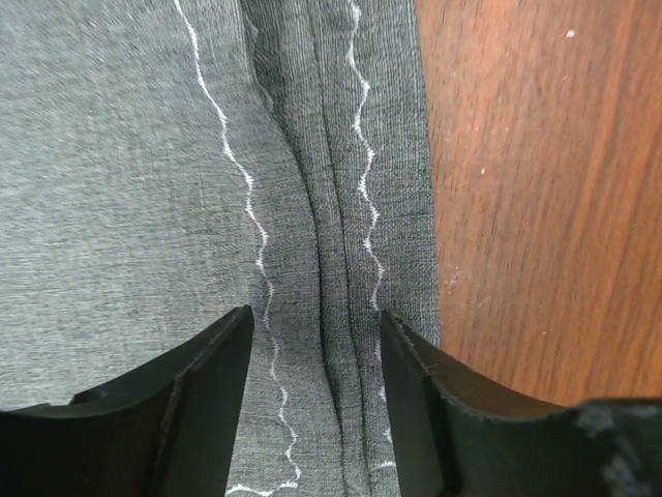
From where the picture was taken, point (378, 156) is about 5 inches away.
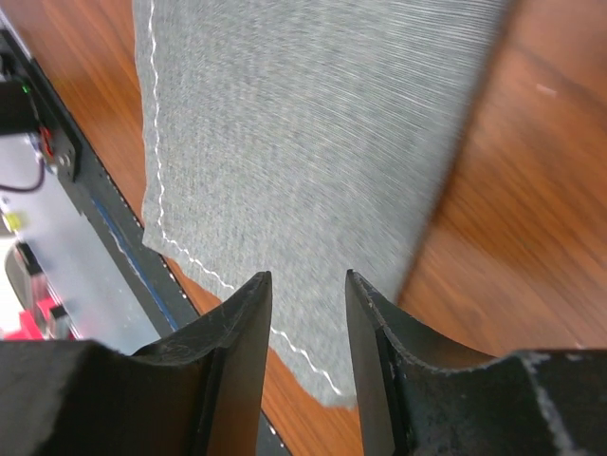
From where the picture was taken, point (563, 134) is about 5 inches away.
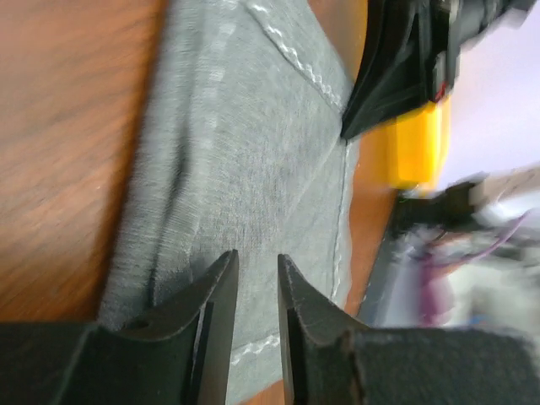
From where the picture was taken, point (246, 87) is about 7 inches away.
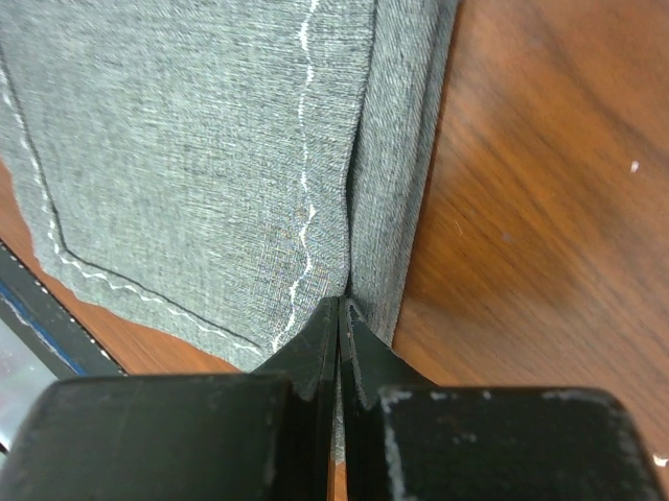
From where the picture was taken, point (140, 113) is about 7 inches away.
